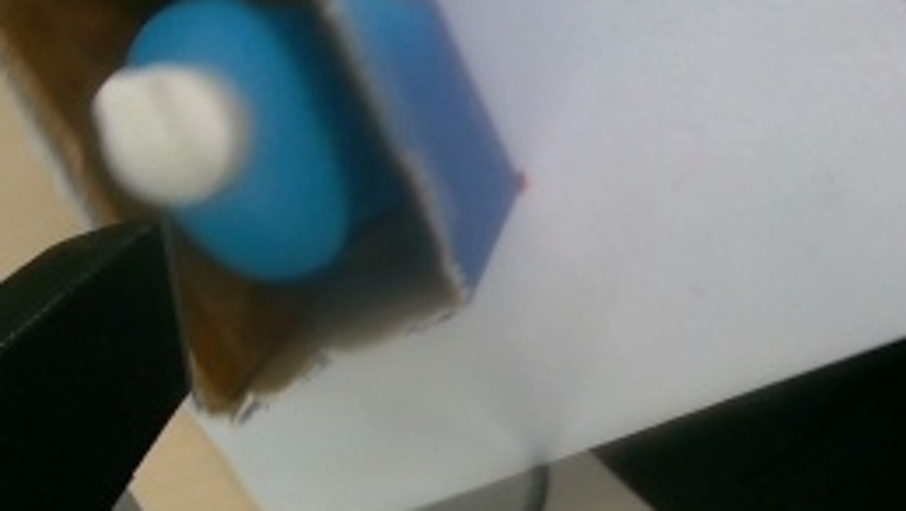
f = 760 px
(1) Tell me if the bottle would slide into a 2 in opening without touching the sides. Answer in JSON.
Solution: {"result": false}
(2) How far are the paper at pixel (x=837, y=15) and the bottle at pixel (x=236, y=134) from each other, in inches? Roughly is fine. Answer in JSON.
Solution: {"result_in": 11}
